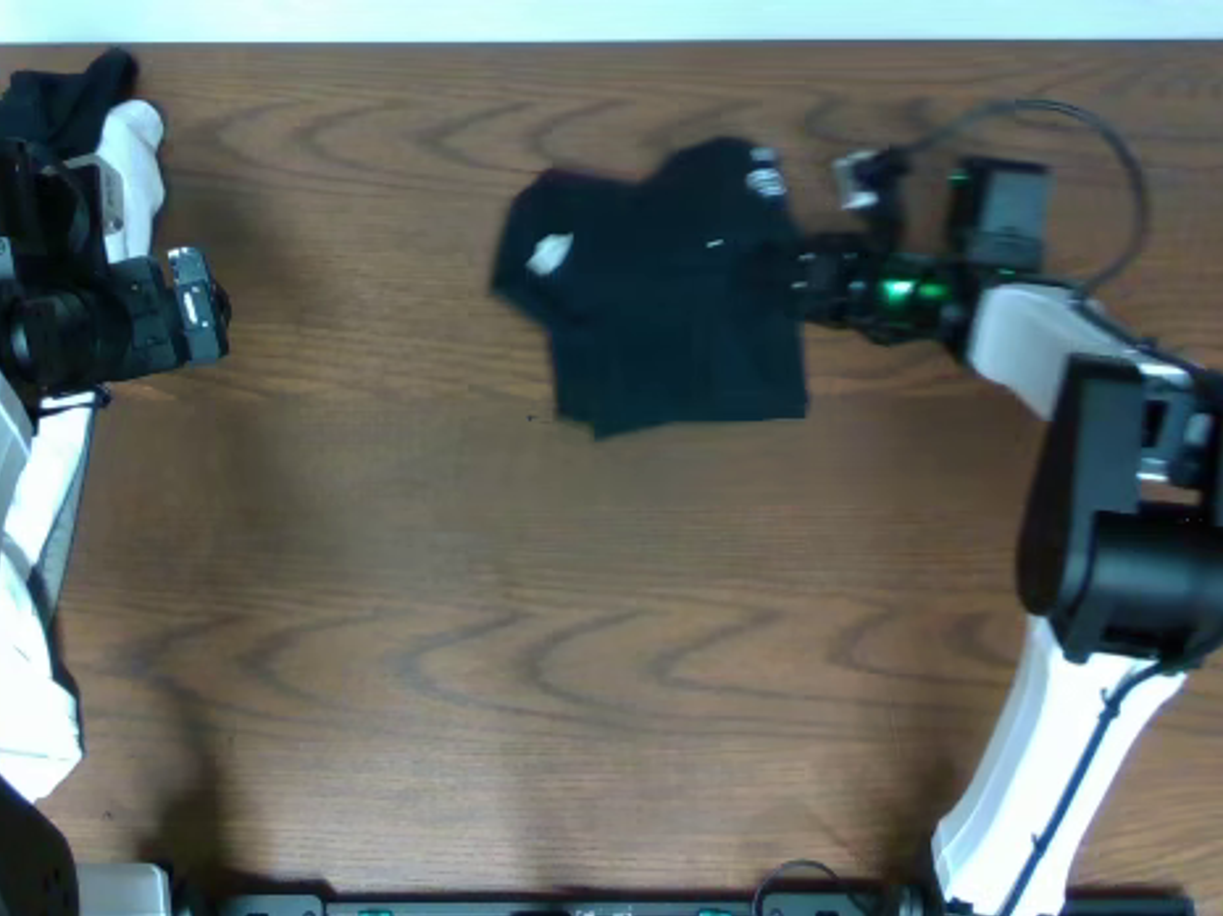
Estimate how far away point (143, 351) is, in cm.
70.1
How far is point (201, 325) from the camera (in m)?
0.712
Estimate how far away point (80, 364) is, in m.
0.659
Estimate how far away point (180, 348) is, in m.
0.709
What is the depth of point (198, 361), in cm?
71.7
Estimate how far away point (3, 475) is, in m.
0.524
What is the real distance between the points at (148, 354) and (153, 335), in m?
0.011
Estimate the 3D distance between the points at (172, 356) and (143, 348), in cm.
1.9
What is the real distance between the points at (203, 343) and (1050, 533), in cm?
46.9
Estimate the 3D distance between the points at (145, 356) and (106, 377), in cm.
2.9
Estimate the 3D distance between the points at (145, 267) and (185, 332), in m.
0.046
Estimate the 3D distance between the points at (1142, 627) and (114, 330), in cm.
55.2
